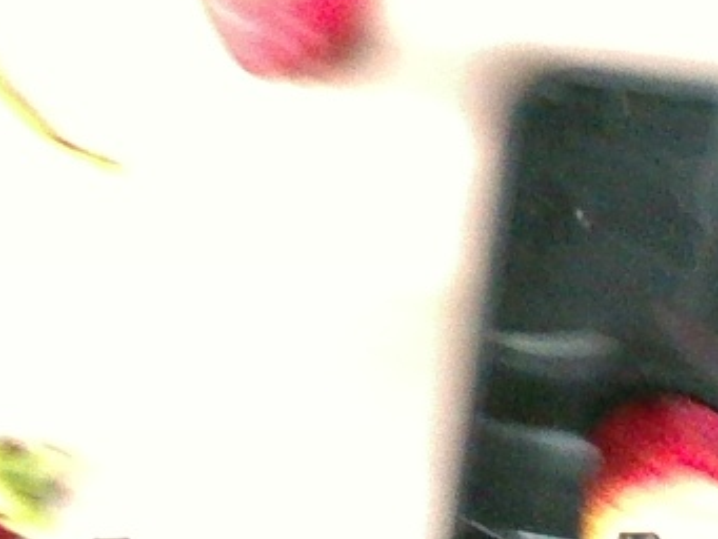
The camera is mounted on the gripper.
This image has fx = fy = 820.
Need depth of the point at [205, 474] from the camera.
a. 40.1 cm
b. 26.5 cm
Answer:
a
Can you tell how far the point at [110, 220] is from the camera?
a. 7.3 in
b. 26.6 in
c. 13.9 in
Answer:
c
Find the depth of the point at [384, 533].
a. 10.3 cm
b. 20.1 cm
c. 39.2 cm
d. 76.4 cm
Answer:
c
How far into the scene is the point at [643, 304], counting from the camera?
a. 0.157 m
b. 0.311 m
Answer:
b
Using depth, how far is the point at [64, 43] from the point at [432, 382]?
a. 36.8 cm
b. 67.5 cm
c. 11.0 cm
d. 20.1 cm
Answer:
d
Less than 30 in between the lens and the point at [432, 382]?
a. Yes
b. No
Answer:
a
